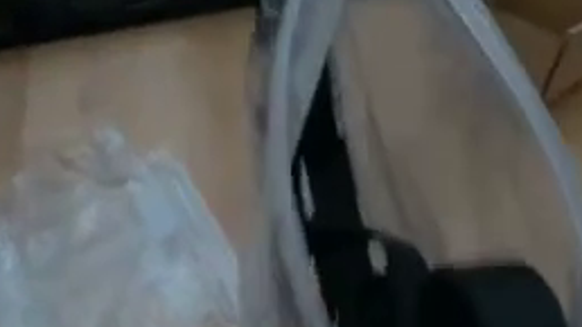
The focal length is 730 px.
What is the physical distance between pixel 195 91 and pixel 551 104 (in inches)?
11.09

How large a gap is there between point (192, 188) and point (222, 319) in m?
0.113

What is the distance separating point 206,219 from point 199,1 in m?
0.233

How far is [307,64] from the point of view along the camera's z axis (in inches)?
4.80

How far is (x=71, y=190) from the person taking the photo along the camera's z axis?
1.847ft

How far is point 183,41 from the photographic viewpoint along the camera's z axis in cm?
65.8

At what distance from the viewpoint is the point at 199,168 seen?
561 mm

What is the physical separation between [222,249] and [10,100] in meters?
0.247

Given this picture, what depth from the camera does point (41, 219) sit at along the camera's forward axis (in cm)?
55.0

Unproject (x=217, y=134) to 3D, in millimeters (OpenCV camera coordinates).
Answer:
(-54, -21, 581)

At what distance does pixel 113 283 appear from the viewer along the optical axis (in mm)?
504

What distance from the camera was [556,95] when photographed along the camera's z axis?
0.519 m

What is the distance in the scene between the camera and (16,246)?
0.537m

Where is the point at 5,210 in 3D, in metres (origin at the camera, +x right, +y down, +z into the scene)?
(-0.204, 0.036, 0.560)

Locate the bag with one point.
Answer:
[382,210]
